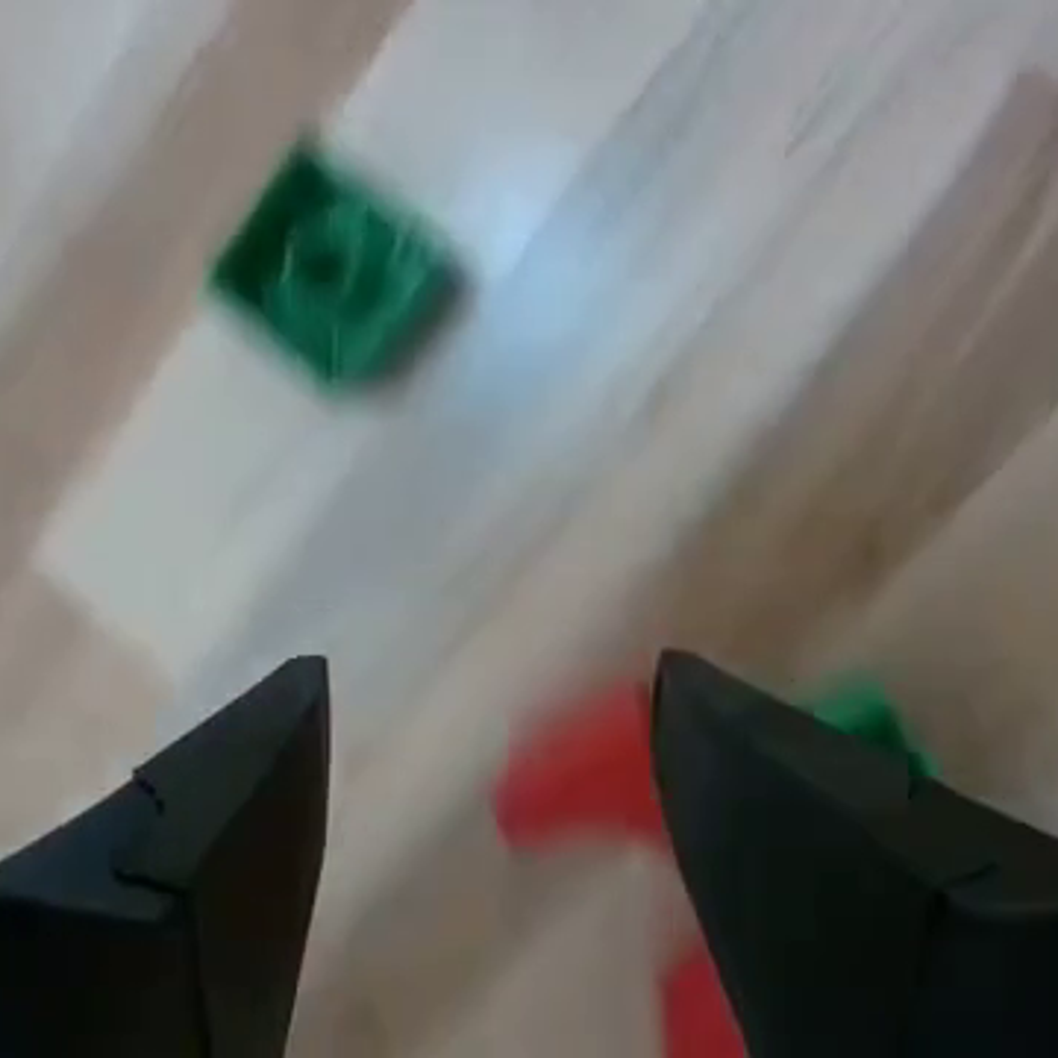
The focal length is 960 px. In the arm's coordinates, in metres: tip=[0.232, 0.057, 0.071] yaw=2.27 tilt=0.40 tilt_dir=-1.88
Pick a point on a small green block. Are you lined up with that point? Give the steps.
Small green block: at (336, 268)
Spot straight below the gripper: (540, 635)
Offset right in the image ≈ -0.030 m
Offset up in the image ≈ 0.063 m
Image right, in the arm's axes = (cos(yaw), sin(yaw)) = (cos(2.27), sin(2.27)) = (-0.644, 0.765)
Image up, in the arm's axes = (-sin(yaw), cos(yaw)) = (-0.765, -0.644)
Move = offset right * image right + offset up * image up = -0.030 * (-0.644, 0.765) + 0.063 * (-0.765, -0.644) = (-0.029, -0.064) m
Target = tip + move = (0.232, 0.057) + (-0.029, -0.064) = (0.203, -0.007) m
Distance to move = sqrt((-0.029)^2 + (-0.064)^2) = 0.070 m
Lined up (within 0.02 m)? 0.070 >= 0.02, so no
